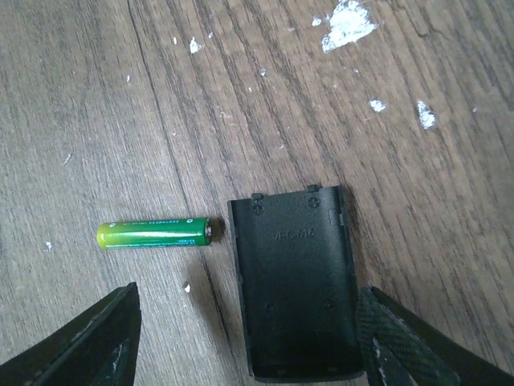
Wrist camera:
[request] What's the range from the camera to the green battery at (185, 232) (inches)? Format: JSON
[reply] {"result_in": 4.4}
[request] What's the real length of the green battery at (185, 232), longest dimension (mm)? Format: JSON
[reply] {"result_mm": 43}
